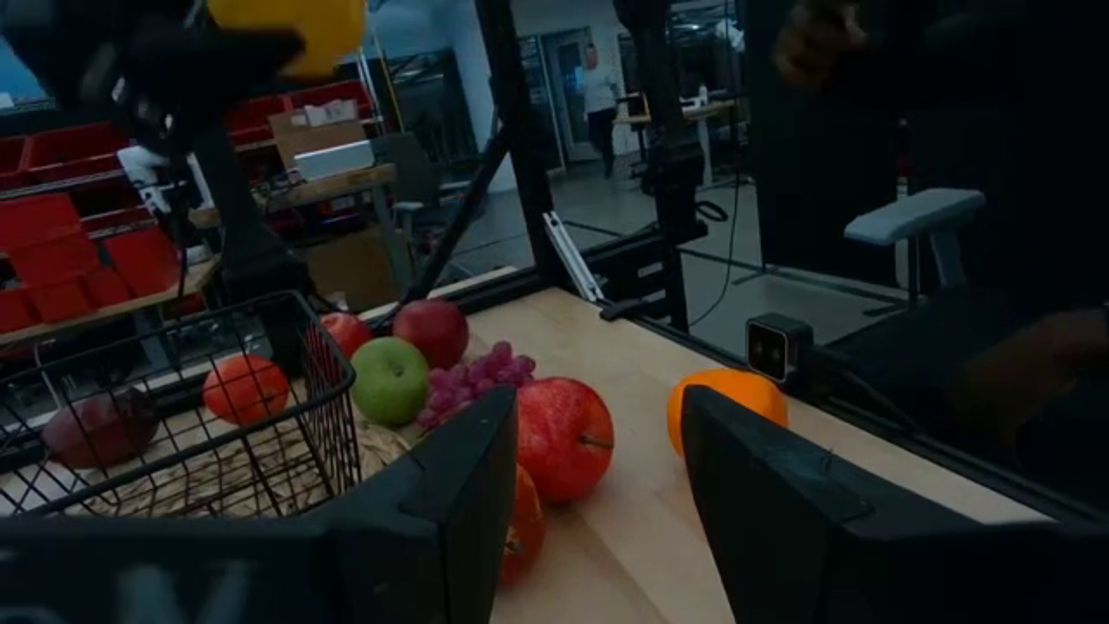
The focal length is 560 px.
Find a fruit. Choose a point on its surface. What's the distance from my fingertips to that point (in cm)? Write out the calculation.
Where the fingertips would meet: at (610, 415), depth ≈ 11.0 cm
Fruit: at (567, 439), depth ≈ 35.6 cm
Forward = object depth − fingertip depth = 35.6 − 11.0 = 24.6 cm
Right of the fingertips ≈ -0.5 cm
Down from the fingertips ≈ 5.8 cm
Distance = √(forward² + right² + down²) = √(24.6² + (-0.5)² + 5.8²) = 25.3 cm
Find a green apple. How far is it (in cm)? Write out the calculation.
Location: (390, 364)
Edges: (390, 338), (390, 427)
Apparent size = 427 − 338 = 89 px
Physical size ≈ 8.2 cm
Depth = focal length × physical size ÷ apparent size = 560 × 8.2 ÷ 89 = 51.6 cm
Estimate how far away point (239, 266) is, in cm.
63.6
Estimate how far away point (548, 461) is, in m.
0.35
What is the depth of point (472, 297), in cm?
82.1
